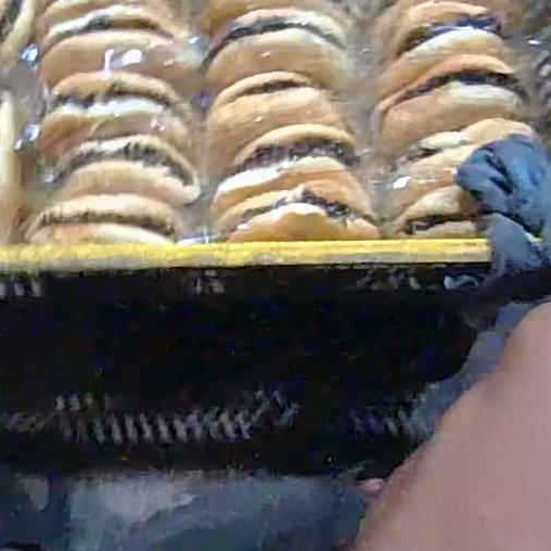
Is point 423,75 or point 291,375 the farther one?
point 291,375

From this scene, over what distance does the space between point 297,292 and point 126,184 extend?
0.836 ft

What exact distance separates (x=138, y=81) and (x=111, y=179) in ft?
0.29

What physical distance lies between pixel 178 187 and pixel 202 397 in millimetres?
277

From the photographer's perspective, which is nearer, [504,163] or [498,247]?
[498,247]

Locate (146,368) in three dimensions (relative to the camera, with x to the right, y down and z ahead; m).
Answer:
(-0.142, 0.099, 0.764)

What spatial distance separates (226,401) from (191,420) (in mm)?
42

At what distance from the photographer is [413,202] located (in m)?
0.58

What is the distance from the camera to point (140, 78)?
1.908ft

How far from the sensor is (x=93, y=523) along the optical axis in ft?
2.38

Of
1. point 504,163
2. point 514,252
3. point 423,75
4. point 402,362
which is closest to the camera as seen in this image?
point 514,252

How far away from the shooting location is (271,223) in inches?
21.87

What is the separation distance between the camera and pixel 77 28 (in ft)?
1.88

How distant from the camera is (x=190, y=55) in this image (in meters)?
0.61

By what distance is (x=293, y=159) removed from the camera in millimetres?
581

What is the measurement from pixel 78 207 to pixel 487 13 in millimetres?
401

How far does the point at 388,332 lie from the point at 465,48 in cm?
28.8

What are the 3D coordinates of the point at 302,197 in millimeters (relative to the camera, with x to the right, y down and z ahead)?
(21, -64, 557)

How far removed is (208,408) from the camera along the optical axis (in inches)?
30.25

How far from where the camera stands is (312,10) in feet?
1.98

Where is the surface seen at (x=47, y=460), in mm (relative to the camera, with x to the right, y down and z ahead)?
(-234, 187, 716)

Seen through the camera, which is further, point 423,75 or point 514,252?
point 423,75

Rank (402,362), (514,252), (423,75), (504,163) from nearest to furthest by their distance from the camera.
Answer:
1. (514,252)
2. (504,163)
3. (423,75)
4. (402,362)
